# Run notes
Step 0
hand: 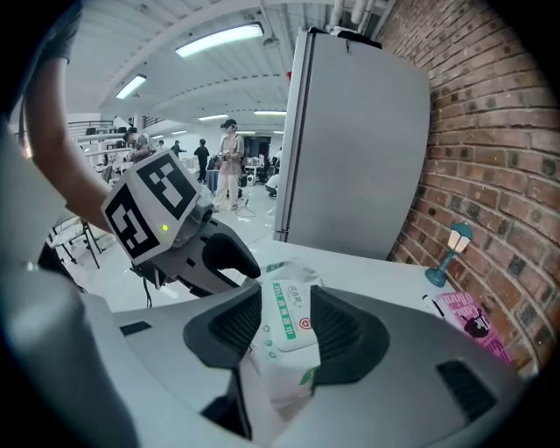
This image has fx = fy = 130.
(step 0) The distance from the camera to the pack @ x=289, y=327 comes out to 12.8 cm.
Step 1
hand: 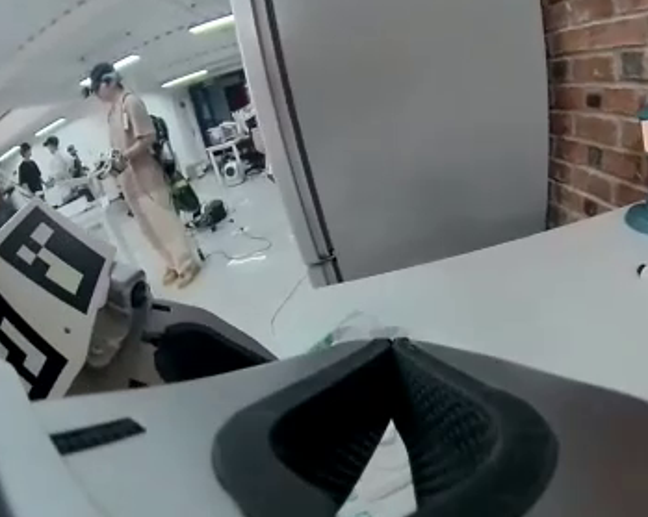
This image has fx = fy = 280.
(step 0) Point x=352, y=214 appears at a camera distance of 47.0 cm.
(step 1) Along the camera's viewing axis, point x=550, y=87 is 40.7 cm out.
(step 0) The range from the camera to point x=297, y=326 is 13.0 cm.
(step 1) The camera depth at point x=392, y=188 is 47.8 cm.
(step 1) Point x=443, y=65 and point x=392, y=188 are 23.3 cm apart.
